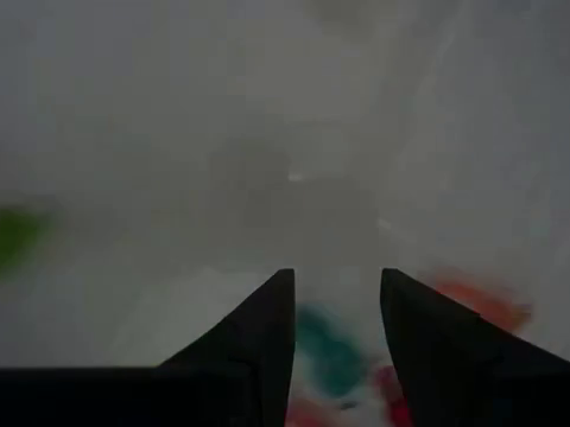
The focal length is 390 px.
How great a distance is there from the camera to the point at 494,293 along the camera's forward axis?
7.10 inches

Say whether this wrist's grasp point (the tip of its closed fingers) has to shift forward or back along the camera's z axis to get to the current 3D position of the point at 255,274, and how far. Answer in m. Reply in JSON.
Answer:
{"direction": "forward", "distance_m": 0.060}

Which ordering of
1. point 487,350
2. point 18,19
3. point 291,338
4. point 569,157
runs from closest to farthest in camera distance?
point 487,350 → point 291,338 → point 18,19 → point 569,157

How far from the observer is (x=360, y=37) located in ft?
0.520

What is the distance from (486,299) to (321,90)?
12.6cm

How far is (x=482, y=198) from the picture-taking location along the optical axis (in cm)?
17.3

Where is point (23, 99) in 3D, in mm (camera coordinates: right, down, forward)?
(-100, -44, 151)

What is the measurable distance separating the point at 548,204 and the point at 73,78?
214mm

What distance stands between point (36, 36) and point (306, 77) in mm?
103

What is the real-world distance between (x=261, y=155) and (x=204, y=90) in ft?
0.112

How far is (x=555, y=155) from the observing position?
174 mm

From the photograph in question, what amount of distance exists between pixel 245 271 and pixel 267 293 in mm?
86

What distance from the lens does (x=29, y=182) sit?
0.510 ft

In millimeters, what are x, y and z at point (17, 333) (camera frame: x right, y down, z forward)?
(-111, 50, 163)

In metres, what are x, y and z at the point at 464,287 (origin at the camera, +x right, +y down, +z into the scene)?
(0.086, 0.035, 0.179)

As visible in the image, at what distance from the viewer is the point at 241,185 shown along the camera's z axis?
0.535 ft

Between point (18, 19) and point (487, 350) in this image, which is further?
point (18, 19)

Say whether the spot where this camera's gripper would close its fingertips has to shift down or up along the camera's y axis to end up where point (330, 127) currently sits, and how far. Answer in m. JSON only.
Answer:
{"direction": "up", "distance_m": 0.057}

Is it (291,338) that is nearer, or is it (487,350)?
(487,350)

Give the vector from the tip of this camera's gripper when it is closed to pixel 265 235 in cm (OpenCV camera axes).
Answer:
(-2.4, -1.1, 5.8)

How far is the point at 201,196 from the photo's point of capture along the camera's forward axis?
0.532ft

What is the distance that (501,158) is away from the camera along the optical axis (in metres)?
0.171

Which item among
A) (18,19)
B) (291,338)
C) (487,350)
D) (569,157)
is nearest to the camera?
(487,350)

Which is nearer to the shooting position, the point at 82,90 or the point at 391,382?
the point at 82,90

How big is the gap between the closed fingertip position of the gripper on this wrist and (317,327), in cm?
7.3

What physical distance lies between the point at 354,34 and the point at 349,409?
170mm

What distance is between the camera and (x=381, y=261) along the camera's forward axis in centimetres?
17.3
